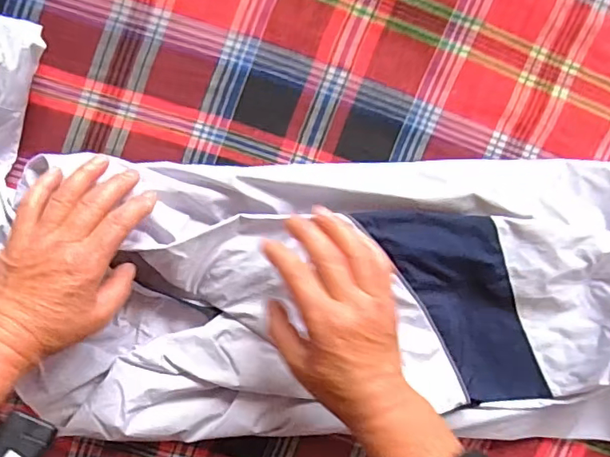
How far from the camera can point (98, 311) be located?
1.142 feet

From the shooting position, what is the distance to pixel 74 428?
1.320 ft

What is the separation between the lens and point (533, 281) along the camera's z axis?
0.467 m

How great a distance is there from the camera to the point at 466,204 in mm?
455

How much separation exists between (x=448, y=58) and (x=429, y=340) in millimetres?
237

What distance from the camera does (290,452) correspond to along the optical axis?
46.5cm

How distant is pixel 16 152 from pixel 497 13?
411mm

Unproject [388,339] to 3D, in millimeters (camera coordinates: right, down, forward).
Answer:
(57, 78, 367)

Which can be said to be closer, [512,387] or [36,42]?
[36,42]

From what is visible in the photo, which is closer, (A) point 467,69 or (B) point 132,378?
(B) point 132,378

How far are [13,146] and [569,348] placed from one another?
0.498 metres

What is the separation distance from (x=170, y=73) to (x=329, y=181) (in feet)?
0.523

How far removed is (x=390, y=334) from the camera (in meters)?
0.370

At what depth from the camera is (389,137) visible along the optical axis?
1.544ft

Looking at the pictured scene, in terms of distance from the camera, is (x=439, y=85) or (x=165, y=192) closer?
(x=165, y=192)

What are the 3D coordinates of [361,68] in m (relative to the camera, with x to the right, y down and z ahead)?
(0.045, -0.132, 0.460)

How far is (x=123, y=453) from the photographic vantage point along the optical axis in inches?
17.24

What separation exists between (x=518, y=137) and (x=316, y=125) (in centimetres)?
17.6

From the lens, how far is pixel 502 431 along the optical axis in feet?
1.618

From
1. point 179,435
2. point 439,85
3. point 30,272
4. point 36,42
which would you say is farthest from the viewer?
point 439,85

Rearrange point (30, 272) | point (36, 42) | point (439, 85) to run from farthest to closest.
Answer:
point (439, 85)
point (36, 42)
point (30, 272)

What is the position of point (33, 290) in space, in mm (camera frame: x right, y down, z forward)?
(-179, 41, 326)

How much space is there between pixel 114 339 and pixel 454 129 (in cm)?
34.2
